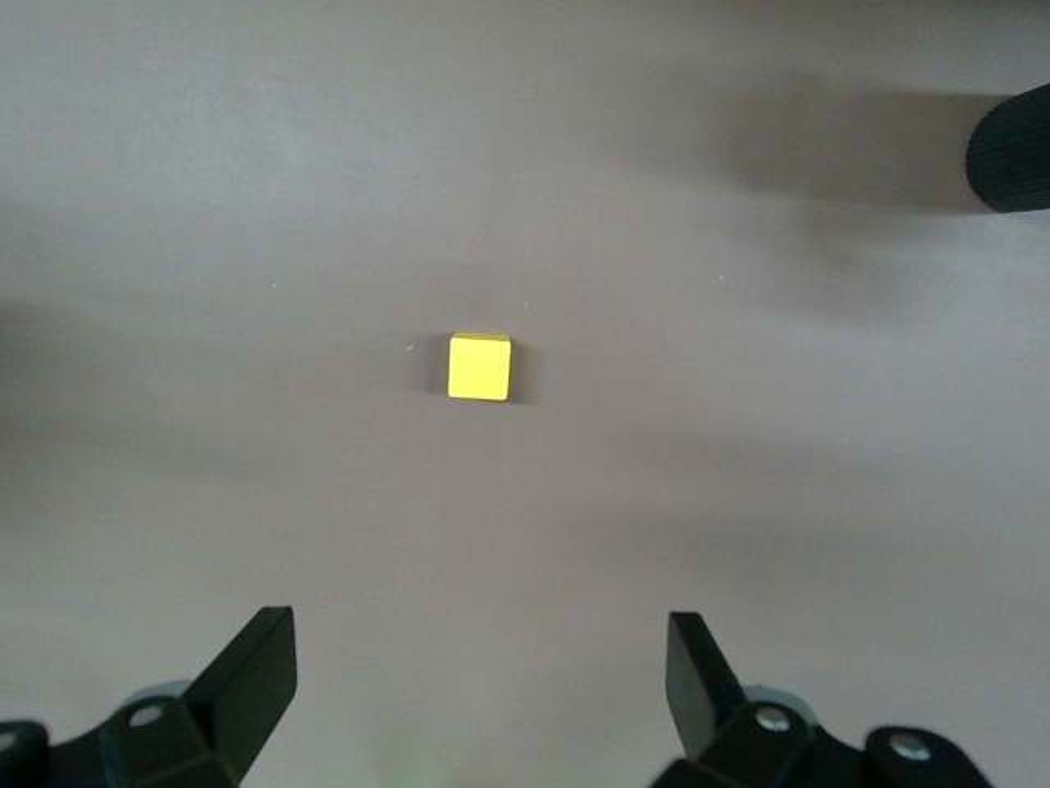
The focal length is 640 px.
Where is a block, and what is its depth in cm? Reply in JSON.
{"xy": [479, 365], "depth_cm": 52.7}
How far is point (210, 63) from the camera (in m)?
0.52
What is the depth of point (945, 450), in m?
0.59
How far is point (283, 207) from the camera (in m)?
0.55
